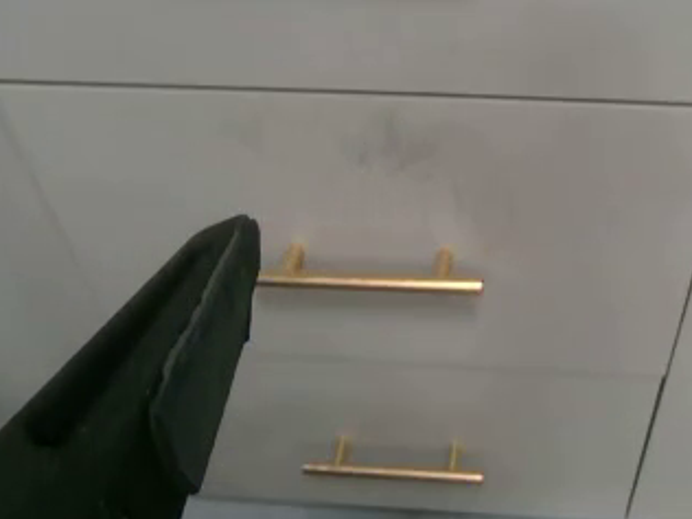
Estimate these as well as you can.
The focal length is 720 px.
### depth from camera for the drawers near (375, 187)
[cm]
Close to 40.6 cm.

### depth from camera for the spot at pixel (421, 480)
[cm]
Close to 62.8 cm.

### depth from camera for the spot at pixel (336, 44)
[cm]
Close to 34.9 cm.

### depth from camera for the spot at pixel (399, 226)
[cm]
Close to 42.4 cm.

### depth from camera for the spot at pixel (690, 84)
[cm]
Close to 32.4 cm.

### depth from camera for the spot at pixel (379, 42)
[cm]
Close to 34.3 cm.

